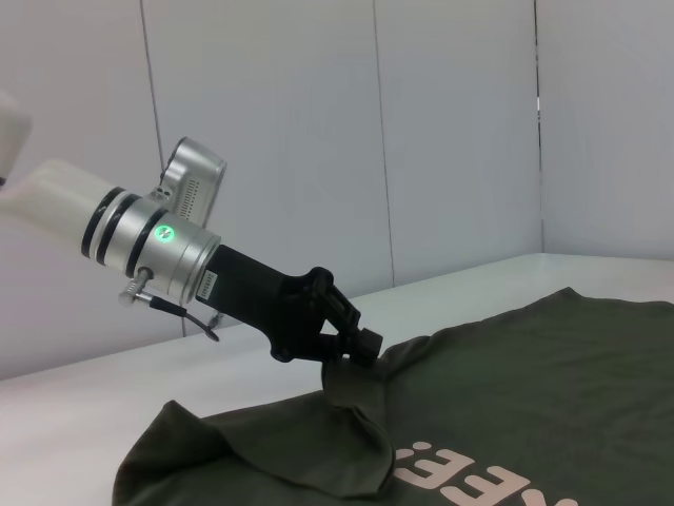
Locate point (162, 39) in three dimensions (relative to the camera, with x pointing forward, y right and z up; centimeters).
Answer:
(86.3, -24.2, 28.9)

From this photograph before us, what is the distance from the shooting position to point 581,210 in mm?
1218

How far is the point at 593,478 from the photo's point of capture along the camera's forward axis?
0.400 meters

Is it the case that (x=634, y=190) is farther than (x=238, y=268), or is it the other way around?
(x=634, y=190)

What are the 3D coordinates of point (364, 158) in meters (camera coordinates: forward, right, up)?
(1.059, 0.036, 0.161)

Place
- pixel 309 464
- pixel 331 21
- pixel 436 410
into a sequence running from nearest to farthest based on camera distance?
pixel 309 464, pixel 436 410, pixel 331 21

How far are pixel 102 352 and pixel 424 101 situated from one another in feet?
2.196

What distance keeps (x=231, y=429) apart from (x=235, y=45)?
60.6 cm

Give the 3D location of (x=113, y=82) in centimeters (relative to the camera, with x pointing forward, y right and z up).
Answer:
(83.1, -29.7, 22.3)

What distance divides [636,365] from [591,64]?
2.444ft

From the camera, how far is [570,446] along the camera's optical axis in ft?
1.463

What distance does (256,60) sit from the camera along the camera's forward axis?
94.0cm

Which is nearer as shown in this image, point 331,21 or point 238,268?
point 238,268

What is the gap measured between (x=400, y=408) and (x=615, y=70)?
2.812 feet

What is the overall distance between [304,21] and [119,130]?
1.099 feet

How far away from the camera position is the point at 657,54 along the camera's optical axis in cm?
105.6

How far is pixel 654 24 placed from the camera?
1056 mm

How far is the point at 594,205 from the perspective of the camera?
3.915ft

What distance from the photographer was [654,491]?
37.8 cm

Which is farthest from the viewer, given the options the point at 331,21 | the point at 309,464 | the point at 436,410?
the point at 331,21

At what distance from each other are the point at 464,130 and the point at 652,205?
0.345m

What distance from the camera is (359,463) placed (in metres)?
0.445
